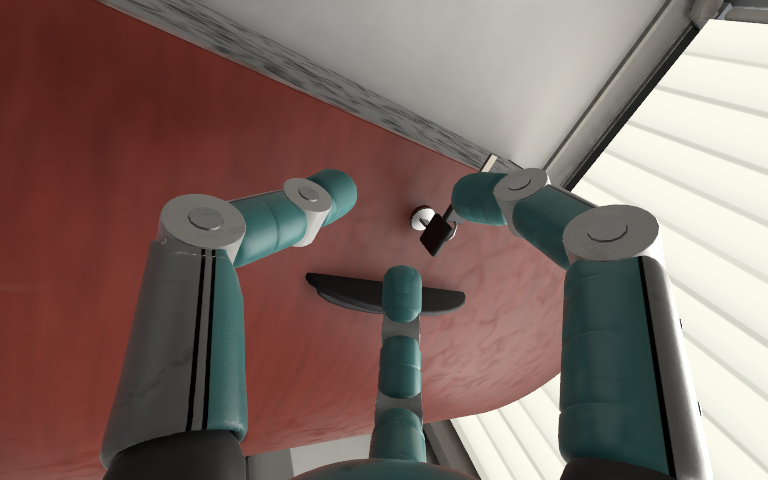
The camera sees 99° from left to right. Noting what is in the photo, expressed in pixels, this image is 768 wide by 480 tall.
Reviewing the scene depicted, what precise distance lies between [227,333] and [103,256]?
0.16m

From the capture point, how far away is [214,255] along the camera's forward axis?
0.231 ft

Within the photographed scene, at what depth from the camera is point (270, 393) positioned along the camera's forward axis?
0.28 m

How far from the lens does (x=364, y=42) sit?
0.47 metres

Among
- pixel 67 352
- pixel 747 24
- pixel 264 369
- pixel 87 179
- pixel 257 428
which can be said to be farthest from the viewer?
pixel 747 24

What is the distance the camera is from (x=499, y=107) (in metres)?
0.62

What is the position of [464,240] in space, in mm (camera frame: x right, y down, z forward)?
(71, 0, 290)

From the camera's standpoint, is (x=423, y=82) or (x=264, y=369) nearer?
(x=264, y=369)

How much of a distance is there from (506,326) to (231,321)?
1.232 ft

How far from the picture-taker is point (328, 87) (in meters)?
0.29

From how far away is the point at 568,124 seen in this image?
711 mm

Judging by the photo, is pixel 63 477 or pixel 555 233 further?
pixel 63 477

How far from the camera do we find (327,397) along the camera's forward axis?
32.2 centimetres

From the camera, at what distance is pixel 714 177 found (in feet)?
1.94

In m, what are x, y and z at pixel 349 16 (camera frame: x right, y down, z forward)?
(-0.047, -0.303, 0.443)

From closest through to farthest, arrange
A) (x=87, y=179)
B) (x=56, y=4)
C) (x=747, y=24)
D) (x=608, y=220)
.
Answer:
(x=608, y=220) → (x=56, y=4) → (x=87, y=179) → (x=747, y=24)

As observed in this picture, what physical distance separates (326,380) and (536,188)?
270 millimetres

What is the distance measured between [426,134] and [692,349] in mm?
623

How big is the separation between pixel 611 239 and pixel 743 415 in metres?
0.74

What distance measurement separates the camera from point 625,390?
0.159 ft

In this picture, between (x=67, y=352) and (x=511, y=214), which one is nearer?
(x=511, y=214)

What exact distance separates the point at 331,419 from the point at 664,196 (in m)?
0.73

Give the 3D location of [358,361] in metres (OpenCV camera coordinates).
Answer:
(-0.024, 0.112, 0.303)
